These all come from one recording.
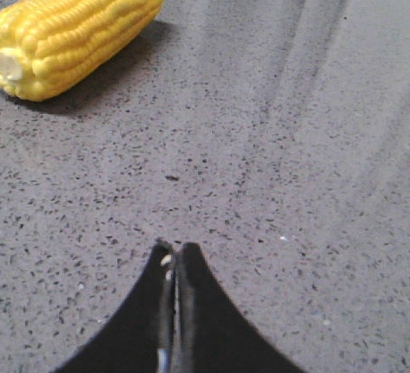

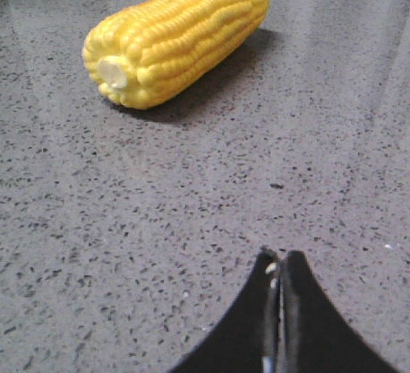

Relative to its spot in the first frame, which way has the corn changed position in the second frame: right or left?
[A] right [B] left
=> [A]
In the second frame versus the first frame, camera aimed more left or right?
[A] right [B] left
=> [B]
